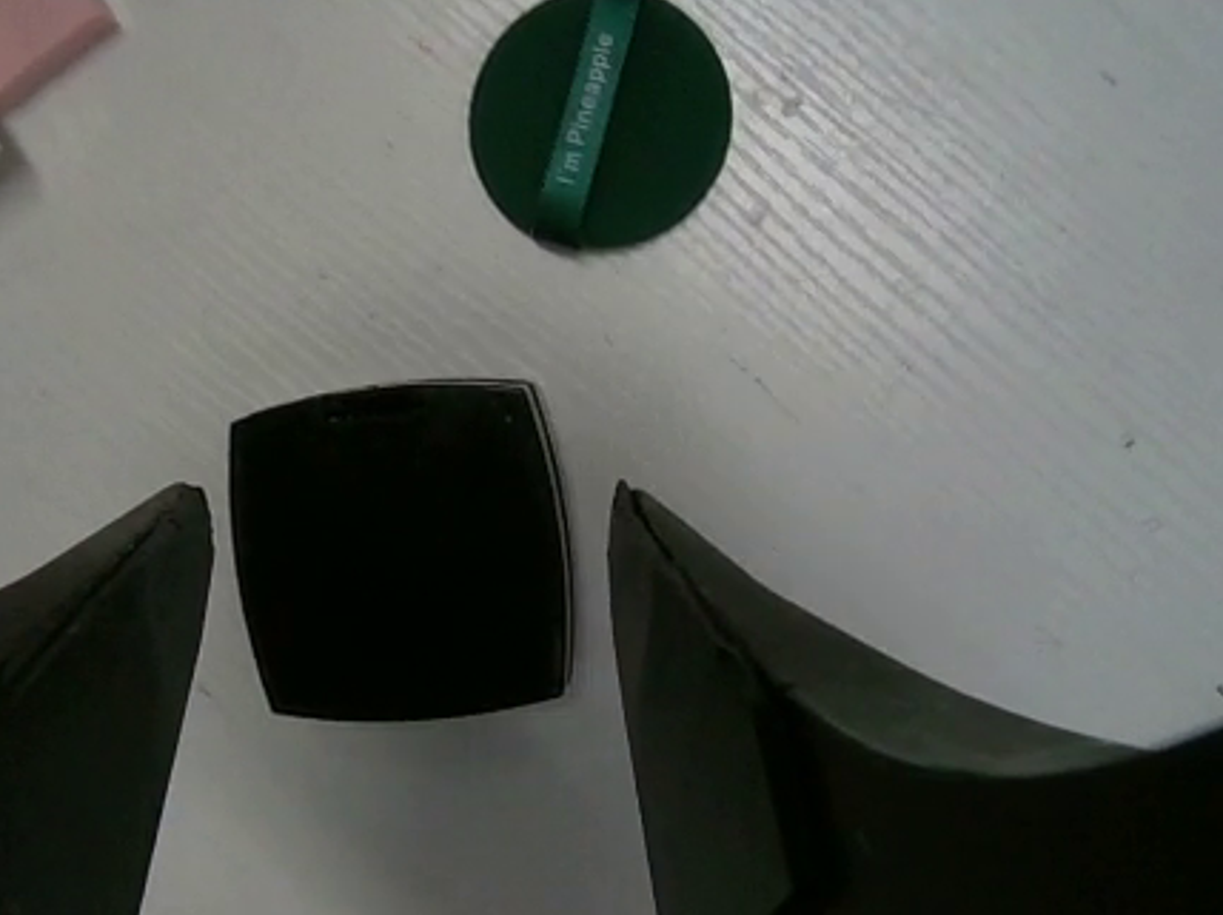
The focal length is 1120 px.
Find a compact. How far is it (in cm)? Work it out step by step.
Location: (400, 551)
Edge pixels: (234, 566), (569, 538)
Size in pixels = sqrt((569 - 234)**2 + (566 - 538)**2) = 336 px
Physical size ~ 6.9 cm
Distance = focal length * physical size / size in pixels = 1120 * 6.9 / 336 = 23.0 cm
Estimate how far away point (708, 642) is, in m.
0.093
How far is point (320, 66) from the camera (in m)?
0.238
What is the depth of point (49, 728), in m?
0.090
